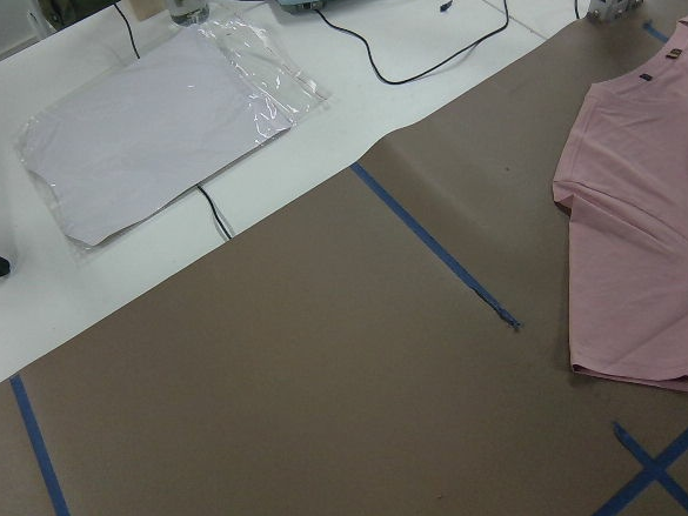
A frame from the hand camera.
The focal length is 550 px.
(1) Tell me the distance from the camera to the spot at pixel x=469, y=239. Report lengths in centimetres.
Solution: 53.9
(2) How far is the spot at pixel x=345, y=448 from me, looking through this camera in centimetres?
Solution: 45.3
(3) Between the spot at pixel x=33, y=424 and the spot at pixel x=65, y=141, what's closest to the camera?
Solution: spot at pixel x=33, y=424
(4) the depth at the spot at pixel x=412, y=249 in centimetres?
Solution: 54.2
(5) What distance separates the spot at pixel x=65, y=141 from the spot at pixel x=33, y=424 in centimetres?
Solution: 47.9
